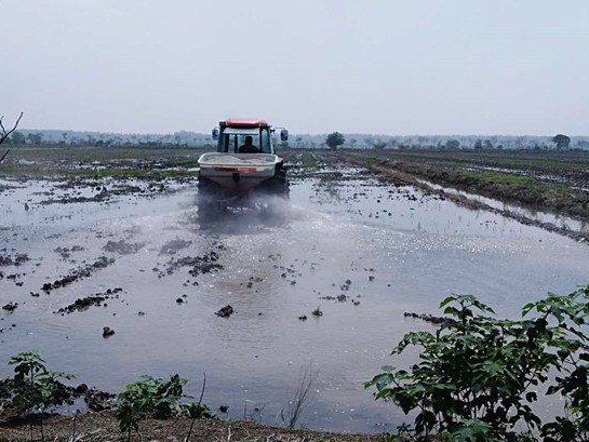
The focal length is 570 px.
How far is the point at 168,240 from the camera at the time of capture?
14566 millimetres

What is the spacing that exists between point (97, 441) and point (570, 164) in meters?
52.3

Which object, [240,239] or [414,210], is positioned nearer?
[240,239]

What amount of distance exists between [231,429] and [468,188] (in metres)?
28.0

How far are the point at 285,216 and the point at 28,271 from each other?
9379mm

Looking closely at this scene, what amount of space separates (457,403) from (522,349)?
485 mm

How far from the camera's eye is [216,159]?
1933cm

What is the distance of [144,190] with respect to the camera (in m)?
26.4

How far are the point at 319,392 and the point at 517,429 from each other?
197cm

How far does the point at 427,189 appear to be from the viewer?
2901 cm

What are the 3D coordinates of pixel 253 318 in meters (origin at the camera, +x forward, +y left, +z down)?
(8.53, 0.61, 1.44)

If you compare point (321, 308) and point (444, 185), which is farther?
point (444, 185)

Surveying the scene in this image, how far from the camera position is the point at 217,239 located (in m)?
14.8

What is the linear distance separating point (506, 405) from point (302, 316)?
5.42m

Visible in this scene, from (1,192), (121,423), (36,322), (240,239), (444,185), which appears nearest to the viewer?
(121,423)

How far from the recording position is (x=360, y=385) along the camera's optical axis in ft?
20.9

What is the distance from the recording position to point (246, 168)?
1805 cm

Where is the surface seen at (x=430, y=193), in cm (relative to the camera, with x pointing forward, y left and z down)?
(2711, -634, -127)

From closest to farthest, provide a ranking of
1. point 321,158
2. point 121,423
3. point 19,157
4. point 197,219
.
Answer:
point 121,423, point 197,219, point 19,157, point 321,158

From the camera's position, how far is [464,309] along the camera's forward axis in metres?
3.61

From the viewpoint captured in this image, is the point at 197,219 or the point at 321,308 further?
the point at 197,219

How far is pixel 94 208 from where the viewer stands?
66.7ft

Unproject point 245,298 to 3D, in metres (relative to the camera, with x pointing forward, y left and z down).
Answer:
(9.51, 0.81, 1.29)
